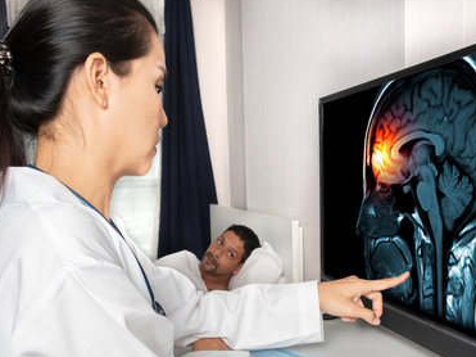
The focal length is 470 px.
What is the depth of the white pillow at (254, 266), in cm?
186.7
